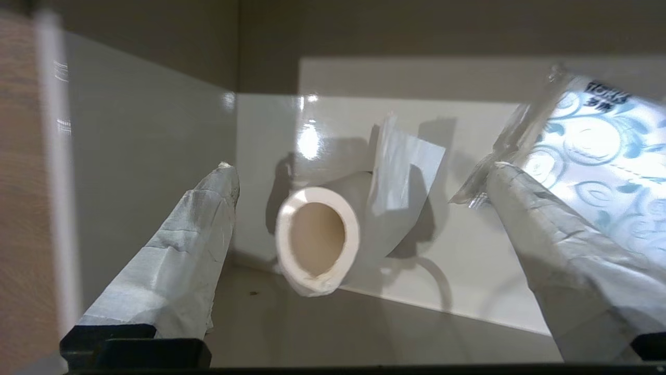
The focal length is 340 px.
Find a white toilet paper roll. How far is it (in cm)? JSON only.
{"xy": [320, 215], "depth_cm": 21.1}
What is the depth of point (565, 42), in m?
0.23
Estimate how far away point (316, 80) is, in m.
0.29
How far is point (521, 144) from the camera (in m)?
0.21
